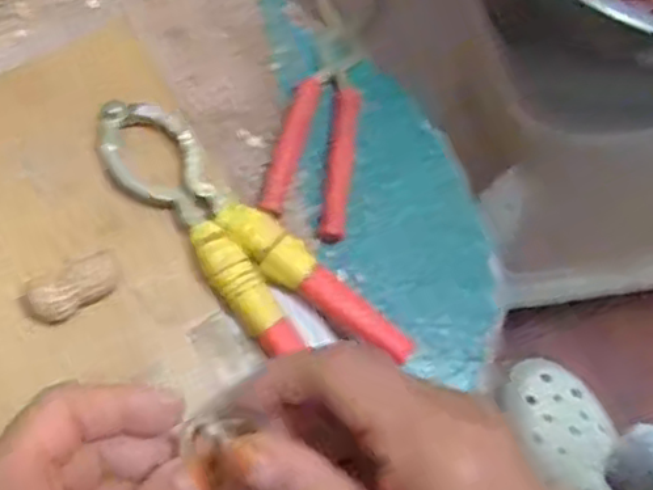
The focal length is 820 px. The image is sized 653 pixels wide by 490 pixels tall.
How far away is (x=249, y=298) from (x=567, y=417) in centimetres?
52.5

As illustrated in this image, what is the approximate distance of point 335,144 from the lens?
390mm

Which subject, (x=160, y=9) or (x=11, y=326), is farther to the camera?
(x=160, y=9)

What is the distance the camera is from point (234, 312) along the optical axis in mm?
336

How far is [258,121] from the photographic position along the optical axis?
1.256ft

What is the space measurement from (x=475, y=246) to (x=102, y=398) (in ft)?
0.60

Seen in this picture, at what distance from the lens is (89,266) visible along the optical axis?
0.32 meters

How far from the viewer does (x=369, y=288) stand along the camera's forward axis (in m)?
0.37

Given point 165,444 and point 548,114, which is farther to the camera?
point 548,114

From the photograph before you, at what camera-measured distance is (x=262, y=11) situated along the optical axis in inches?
15.88

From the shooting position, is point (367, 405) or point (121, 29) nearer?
point (367, 405)

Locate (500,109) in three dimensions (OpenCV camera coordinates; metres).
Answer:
(0.160, -0.131, 0.816)

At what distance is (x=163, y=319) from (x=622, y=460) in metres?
0.31

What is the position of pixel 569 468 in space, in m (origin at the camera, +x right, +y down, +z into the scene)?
(0.193, 0.181, 0.760)

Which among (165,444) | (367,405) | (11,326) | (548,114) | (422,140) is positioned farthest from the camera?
(548,114)

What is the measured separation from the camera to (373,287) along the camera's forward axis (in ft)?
1.22

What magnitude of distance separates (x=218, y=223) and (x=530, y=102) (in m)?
0.51

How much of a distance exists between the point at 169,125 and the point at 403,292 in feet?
0.41

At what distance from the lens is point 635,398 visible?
3.064 feet

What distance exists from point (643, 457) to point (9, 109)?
390 mm

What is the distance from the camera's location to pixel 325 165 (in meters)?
0.39

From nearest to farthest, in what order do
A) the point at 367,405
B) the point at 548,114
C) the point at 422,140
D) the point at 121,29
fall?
1. the point at 367,405
2. the point at 121,29
3. the point at 422,140
4. the point at 548,114

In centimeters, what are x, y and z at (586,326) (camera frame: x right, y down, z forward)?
(25.8, 7.9, 93.0)
